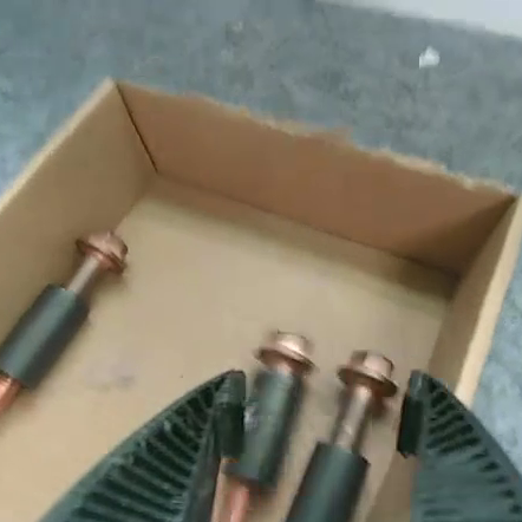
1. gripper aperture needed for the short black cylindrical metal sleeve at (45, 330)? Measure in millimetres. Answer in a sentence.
To grasp the short black cylindrical metal sleeve at (45, 330), the gripper must open about 18 millimeters.
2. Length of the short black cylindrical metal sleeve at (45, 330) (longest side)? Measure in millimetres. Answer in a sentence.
The estimated length of the short black cylindrical metal sleeve at (45, 330) is 33 millimeters.
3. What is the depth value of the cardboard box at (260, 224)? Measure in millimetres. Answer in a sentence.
The camera is separated from the cardboard box at (260, 224) by 217 millimeters.
